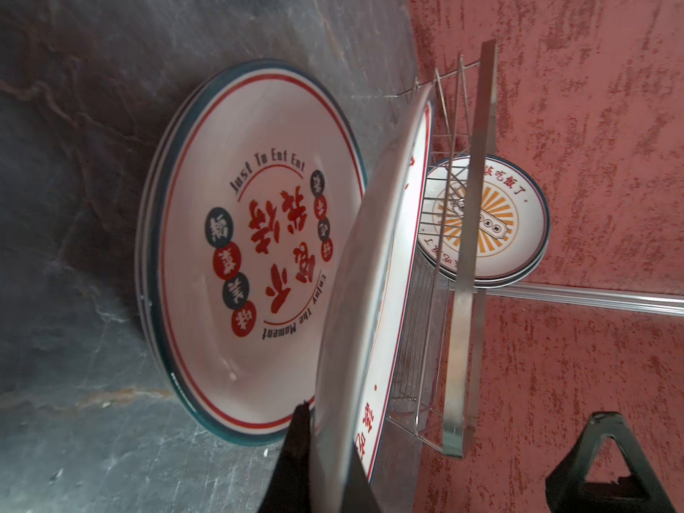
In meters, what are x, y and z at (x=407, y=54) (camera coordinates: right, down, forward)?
(0.092, -0.275, 0.426)

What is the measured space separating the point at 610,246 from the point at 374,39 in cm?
69.1

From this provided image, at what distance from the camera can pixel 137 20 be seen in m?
0.110

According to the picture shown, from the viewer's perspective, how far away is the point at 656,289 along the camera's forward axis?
0.753 metres

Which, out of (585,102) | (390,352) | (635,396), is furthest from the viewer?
(635,396)

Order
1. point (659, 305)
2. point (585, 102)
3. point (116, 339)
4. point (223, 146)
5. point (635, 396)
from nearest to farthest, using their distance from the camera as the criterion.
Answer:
1. point (116, 339)
2. point (223, 146)
3. point (585, 102)
4. point (635, 396)
5. point (659, 305)

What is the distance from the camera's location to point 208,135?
11.6 centimetres

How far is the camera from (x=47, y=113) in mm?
88

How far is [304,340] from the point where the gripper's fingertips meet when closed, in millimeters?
111

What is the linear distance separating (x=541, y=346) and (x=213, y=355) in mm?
907

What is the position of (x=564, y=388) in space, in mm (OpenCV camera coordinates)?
(529, 296, 744)

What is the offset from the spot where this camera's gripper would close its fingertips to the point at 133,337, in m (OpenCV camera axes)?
(-0.080, -0.018, 0.022)

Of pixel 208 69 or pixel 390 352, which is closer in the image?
pixel 208 69

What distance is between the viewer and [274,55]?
18.1 centimetres

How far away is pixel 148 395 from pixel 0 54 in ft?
0.410

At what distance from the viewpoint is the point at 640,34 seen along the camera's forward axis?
404 mm

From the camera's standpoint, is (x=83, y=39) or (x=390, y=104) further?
(x=390, y=104)

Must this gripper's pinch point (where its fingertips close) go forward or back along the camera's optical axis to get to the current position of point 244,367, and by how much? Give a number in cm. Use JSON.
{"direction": "forward", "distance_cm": 5.8}

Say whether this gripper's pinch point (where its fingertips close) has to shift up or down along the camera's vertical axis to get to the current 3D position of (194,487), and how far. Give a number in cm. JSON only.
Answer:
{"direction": "down", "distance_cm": 6.4}

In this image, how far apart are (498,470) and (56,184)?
896mm

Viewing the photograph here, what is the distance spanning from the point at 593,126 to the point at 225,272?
0.622 metres

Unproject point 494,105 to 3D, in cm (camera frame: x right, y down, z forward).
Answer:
(20.4, -19.2, 41.1)

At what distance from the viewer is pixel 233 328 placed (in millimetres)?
147

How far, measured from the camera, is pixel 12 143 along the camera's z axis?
0.265 feet

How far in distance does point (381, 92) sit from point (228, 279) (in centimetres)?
30.1

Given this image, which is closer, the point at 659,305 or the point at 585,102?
the point at 585,102

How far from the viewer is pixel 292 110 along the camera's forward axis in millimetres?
164
